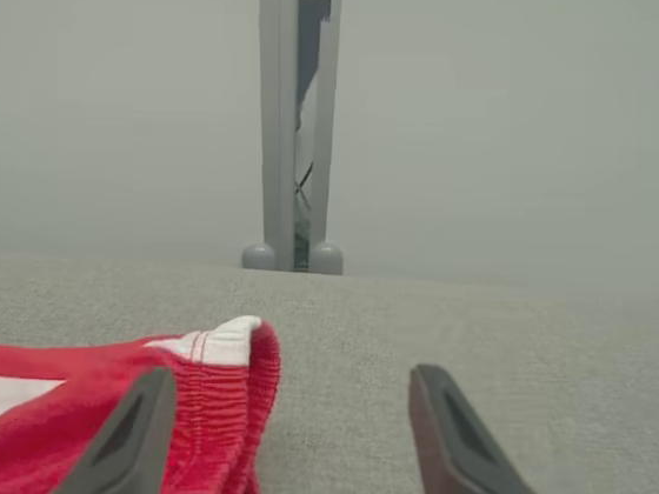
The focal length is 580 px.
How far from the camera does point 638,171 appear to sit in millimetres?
615

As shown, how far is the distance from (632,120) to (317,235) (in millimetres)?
329

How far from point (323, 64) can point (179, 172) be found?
18.4 cm

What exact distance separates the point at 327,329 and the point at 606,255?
0.469 metres

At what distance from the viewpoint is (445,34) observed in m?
0.572

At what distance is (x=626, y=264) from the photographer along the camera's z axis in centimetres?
66.0

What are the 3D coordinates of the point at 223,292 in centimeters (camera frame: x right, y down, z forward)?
(-6.2, 2.6, 33.1)

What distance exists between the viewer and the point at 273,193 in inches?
25.25

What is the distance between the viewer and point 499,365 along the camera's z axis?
0.283m

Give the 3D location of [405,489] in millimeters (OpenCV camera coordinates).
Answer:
(28, 88, 202)

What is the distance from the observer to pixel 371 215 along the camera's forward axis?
65.6 cm

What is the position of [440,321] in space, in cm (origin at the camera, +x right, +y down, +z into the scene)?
(6.0, 4.1, 31.8)

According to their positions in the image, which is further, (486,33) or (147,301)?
(486,33)

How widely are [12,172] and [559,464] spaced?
618 millimetres

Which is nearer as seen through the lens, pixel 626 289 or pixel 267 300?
pixel 267 300

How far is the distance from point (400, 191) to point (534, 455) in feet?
1.438

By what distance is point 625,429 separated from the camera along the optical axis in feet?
0.811

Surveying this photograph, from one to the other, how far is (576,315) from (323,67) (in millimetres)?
360

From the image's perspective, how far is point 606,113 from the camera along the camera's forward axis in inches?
23.31

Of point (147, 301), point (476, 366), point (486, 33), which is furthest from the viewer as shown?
point (486, 33)

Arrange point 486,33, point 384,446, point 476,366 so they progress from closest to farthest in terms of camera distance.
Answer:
point 384,446 < point 476,366 < point 486,33

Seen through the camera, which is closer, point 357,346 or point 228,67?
point 357,346

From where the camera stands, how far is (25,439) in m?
0.154
